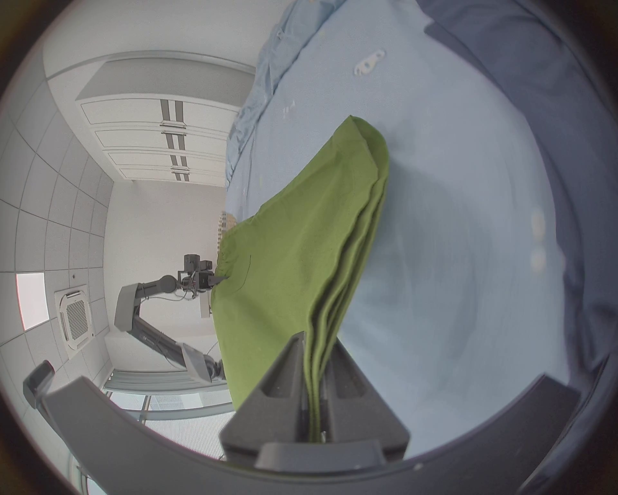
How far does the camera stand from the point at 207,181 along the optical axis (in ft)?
6.907

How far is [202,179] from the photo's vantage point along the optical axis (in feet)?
6.685

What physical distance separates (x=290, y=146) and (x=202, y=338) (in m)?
4.015

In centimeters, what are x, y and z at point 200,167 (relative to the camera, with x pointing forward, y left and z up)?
(173.4, 134.5, 99.9)

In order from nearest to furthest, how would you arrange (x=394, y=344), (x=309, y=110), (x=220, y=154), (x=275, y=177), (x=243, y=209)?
(x=394, y=344), (x=309, y=110), (x=275, y=177), (x=243, y=209), (x=220, y=154)

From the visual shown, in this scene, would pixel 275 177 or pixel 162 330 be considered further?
pixel 162 330

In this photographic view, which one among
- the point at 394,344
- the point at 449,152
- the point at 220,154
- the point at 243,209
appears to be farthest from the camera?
the point at 220,154

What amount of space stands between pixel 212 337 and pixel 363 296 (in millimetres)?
3971

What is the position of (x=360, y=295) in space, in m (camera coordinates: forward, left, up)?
(0.150, -0.049, -0.044)

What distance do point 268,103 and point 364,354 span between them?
0.722 metres

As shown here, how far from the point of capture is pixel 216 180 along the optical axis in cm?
213.1

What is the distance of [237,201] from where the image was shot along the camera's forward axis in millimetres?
771

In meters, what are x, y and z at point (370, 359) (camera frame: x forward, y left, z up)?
(0.133, -0.058, -0.104)

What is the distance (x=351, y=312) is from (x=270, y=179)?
0.334m

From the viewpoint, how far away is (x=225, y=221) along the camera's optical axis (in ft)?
1.905

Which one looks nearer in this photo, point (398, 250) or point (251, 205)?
point (398, 250)

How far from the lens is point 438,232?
95 millimetres

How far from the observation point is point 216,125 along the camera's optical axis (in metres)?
1.124

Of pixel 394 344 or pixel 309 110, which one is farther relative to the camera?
pixel 309 110

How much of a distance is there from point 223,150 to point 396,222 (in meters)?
1.932

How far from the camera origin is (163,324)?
2420 mm

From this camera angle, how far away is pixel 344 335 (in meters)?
0.164

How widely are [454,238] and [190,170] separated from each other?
252.0cm
